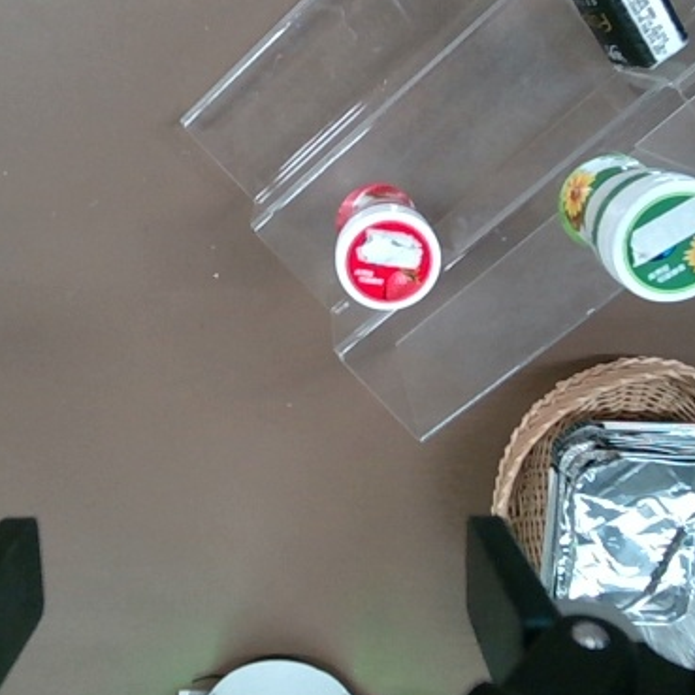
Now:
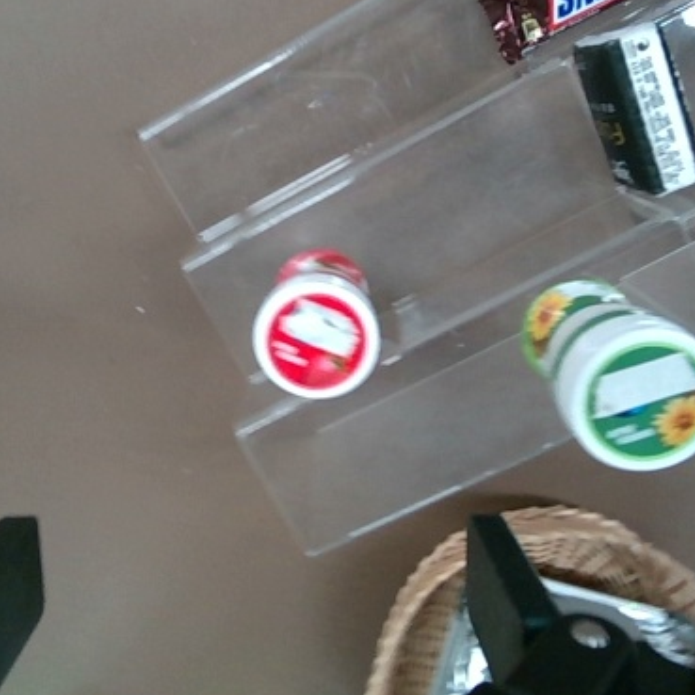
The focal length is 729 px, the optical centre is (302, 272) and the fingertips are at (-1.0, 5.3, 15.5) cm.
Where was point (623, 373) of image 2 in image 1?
[650, 225]
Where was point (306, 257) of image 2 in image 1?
[358, 193]
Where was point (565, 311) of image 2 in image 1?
[592, 186]
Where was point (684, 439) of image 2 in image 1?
out of view
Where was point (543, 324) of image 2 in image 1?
[575, 202]
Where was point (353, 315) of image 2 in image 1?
[413, 232]
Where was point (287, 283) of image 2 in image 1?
[353, 219]
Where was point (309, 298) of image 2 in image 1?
[375, 227]
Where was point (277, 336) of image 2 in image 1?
[356, 265]
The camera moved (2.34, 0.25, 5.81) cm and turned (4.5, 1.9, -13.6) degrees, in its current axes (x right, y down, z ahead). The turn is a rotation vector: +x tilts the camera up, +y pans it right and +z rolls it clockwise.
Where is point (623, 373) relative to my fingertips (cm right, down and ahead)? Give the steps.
Match in image 1: (650, 225)
Lens distortion: small, but the parallax is too slight for a reliable depth
Depth ≈ 25.6 cm
Right of the camera = (x − centre x) × depth / focal length = (623 − 302) × 25.6 / 729 = 11.3 cm
Down from the camera = (y − centre y) × depth / focal length = (373 − 272) × 25.6 / 729 = 3.5 cm
From the fingertips = (right, down, depth) − fingertips = (11.3, 3.5, 25.6) − (-1.0, 5.3, 15.5) = (12.3, -1.8, 10.1) cm
Between the fingers? no
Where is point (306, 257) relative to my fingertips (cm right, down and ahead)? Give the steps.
Match in image 1: (358, 193)
Lens distortion: small
Corrected for the turn = (358, 193) rotated by (-4.5, -1.9, 13.6) degrees = (344, 263)
Shift in x = 344 − 306 = 38 px
Pixels from centre = 344 − 302 = 42 px
Depth = (focal length × move right − pixels from centre × move ahead) / shift = (729 × 2.34 − 42 × 5.81) / 38 = (1705.86 − 244.02) / 38 = 1461.84 / 38 = 38.5 cm
Right of the camera = (x − centre x) × depth / focal length = (306 − 302) × 38.5 / 729 = 0.2 cm
Down from the camera = (y − centre y) × depth / focal length = (257 − 272) × 38.5 / 729 = -0.8 cm
From the fingertips = (right, down, depth) − fingertips = (0.2, -0.8, 38.5) − (-1.0, 5.3, 15.5) = (1.2, -6.1, 23.0) cm
Between the fingers? no
